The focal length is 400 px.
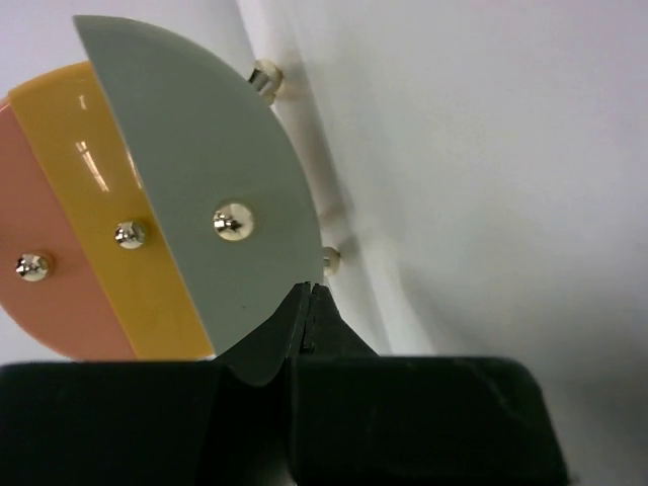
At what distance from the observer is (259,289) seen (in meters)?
0.219

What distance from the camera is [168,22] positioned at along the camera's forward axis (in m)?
0.529

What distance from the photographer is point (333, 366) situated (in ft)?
0.113

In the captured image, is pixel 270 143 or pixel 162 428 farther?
pixel 270 143

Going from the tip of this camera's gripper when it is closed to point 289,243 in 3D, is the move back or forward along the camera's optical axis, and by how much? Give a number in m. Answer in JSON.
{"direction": "forward", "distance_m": 0.066}

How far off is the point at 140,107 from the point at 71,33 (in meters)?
0.460

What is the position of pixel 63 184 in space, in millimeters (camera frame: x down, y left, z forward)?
(-40, 181, 269)

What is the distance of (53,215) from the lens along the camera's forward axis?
0.906 ft

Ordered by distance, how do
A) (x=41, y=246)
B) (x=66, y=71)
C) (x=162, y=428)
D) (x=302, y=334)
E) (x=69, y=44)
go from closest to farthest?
(x=162, y=428), (x=302, y=334), (x=66, y=71), (x=41, y=246), (x=69, y=44)

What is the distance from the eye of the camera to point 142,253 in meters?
0.287

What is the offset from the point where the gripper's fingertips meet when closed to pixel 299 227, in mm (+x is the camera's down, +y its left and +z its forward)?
(-27, 9, 65)

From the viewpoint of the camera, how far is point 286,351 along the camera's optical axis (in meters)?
0.083

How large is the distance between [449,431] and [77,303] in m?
0.333

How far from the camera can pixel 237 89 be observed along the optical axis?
196 millimetres

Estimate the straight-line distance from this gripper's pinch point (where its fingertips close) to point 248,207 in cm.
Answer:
7.4

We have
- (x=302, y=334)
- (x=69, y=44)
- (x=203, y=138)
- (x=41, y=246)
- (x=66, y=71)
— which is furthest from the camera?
(x=69, y=44)

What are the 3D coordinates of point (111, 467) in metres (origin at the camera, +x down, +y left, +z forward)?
(0.017, 0.016, 0.029)

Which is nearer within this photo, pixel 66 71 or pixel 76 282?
pixel 66 71

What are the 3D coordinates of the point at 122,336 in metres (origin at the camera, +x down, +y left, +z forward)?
(0.073, 0.161, 0.308)

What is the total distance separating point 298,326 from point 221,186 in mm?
125

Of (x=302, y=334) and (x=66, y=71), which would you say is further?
(x=66, y=71)

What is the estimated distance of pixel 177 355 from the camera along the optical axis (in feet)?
1.031

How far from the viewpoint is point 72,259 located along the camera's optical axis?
285mm

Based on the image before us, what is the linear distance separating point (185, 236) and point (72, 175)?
4.95 inches

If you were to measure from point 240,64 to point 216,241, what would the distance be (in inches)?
17.21

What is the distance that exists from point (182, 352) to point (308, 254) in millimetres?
163

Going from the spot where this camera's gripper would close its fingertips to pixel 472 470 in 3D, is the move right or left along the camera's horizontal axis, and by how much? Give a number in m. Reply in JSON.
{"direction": "right", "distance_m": 0.017}
